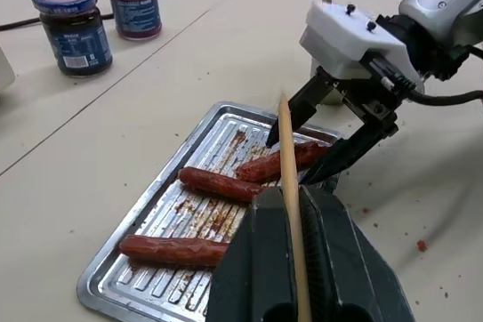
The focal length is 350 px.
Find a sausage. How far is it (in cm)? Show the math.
Location: (188, 251)
Endpoints: (172, 263), (174, 238)
Size in the image = √((174 - 172)² + (263 - 238)²) = 25 px
True size ≈ 1.6 cm
Distance from the camera = focal length × true size / size in the image = 350 × 1.6 / 25 = 22.4 cm
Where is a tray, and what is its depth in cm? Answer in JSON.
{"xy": [162, 301], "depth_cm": 21.2}
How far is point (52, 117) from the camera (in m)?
0.342
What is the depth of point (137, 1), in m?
0.417
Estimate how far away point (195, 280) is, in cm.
22.4
